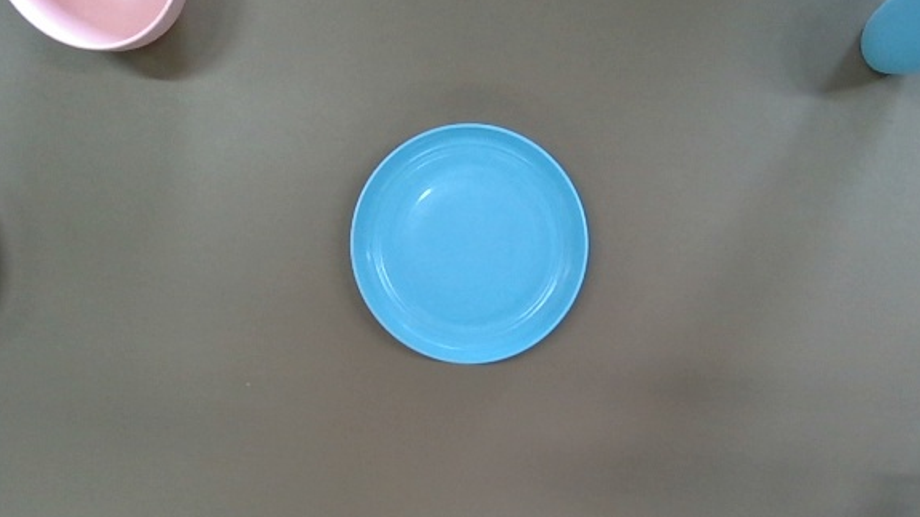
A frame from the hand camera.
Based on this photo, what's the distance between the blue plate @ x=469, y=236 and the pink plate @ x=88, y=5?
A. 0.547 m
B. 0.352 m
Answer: B
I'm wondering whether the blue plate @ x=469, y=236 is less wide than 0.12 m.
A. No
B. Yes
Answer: A
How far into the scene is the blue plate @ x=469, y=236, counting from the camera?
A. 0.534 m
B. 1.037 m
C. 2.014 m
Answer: A
